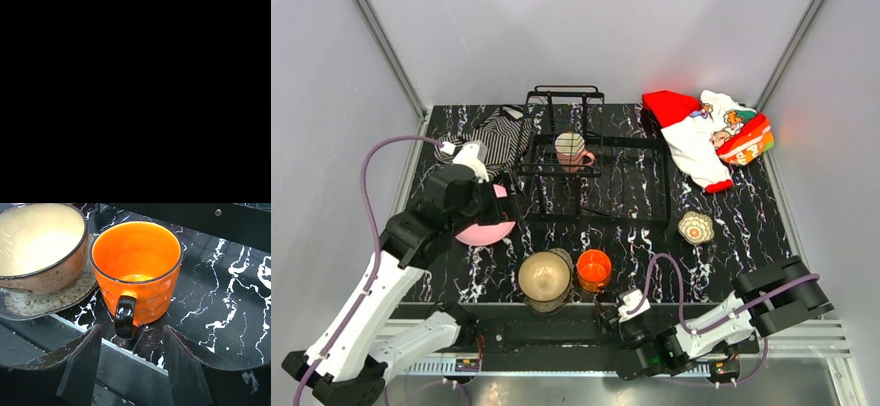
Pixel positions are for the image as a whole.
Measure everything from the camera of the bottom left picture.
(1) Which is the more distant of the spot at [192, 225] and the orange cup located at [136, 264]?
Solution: spot at [192, 225]
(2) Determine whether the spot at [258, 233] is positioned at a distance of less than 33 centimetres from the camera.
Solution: yes
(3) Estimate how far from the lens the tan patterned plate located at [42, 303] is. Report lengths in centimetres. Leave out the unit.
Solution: 22.8
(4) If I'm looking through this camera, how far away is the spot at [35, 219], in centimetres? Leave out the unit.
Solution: 23.2
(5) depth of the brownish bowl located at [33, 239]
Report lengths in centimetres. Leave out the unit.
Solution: 24.2
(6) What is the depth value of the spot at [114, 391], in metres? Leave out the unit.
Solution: 0.178
